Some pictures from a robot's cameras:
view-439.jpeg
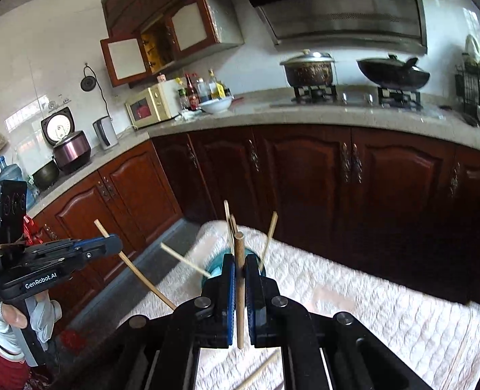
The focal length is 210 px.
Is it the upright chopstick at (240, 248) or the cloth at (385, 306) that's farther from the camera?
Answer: the cloth
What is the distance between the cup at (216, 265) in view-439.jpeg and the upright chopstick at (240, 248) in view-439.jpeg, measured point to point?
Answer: approx. 11.3 inches
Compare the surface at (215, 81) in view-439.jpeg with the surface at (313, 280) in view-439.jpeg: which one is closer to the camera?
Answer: the surface at (313, 280) in view-439.jpeg
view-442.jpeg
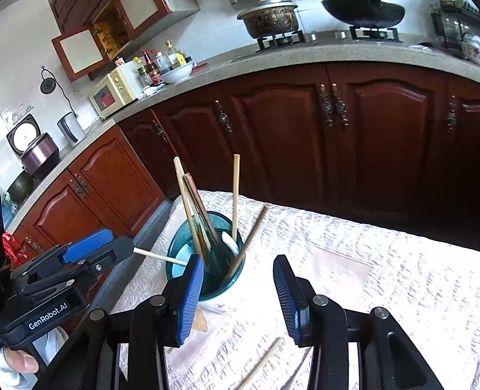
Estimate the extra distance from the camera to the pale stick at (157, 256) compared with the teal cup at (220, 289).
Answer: approx. 1.4 inches
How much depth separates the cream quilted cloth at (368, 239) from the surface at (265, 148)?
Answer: approx. 21.6 inches
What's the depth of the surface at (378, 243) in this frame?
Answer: approx. 10.1 inches
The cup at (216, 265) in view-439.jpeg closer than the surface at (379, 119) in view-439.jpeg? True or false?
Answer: true
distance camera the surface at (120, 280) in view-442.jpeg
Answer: approx. 45.0 inches
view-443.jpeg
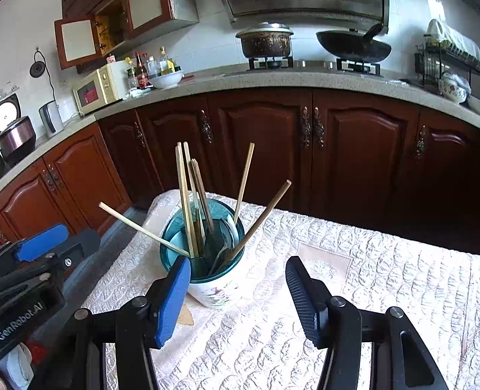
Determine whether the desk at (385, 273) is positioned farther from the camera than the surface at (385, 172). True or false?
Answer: false
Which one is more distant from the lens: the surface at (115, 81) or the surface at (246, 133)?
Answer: the surface at (115, 81)
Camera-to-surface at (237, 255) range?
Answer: approx. 9.8 inches
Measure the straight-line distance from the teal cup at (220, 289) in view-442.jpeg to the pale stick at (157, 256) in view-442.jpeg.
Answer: approx. 4.0 inches
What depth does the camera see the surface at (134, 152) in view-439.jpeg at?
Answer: approx. 46.7 inches
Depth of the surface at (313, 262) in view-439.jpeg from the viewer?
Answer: approx. 16.1 inches
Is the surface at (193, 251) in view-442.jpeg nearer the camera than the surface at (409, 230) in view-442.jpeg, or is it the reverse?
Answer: the surface at (193, 251) in view-442.jpeg
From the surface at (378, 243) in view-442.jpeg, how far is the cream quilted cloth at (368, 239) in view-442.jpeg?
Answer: approx. 0.7 inches
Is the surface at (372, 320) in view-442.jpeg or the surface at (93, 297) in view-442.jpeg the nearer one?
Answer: the surface at (372, 320) in view-442.jpeg
